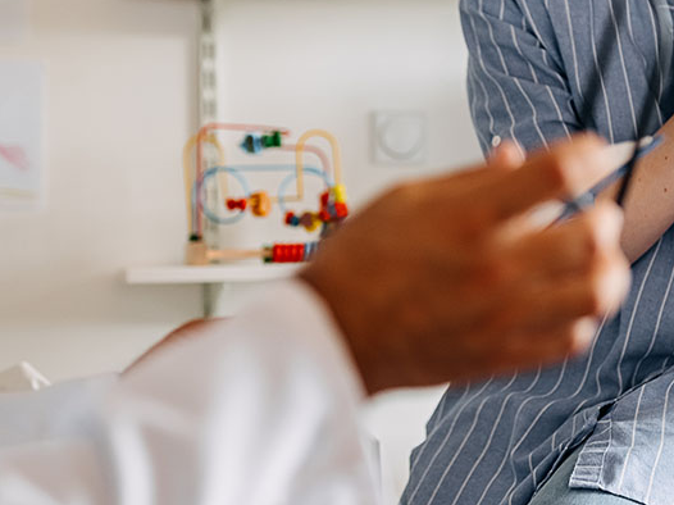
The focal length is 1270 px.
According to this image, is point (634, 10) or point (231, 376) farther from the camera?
point (634, 10)

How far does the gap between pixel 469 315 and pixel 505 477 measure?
0.83m

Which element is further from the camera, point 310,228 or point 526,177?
point 310,228

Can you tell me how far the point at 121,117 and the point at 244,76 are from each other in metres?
0.25

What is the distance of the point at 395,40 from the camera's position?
2.48m

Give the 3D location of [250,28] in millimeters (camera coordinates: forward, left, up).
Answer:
(2437, 167, 432)

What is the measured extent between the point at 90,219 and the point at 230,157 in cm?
29

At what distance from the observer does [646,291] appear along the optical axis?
4.59ft

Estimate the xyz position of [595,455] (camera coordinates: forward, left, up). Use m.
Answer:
(1.26, -0.25, -0.20)

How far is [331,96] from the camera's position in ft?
8.09

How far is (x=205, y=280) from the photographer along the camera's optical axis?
222 centimetres

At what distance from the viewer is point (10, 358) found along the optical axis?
2375mm

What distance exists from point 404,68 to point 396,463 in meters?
0.78

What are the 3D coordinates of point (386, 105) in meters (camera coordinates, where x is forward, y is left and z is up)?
(2.49, -0.10, 0.29)

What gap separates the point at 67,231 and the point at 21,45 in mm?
359

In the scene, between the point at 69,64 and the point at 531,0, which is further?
the point at 69,64

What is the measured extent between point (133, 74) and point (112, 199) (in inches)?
9.4

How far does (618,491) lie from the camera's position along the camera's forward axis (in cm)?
122

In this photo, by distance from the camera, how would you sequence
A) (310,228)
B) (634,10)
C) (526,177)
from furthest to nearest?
(310,228) > (634,10) > (526,177)

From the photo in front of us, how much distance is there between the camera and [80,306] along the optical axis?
2.40 meters

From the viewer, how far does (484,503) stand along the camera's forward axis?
4.46 feet

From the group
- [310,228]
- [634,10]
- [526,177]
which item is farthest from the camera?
[310,228]

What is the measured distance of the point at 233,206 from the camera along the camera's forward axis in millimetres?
2313
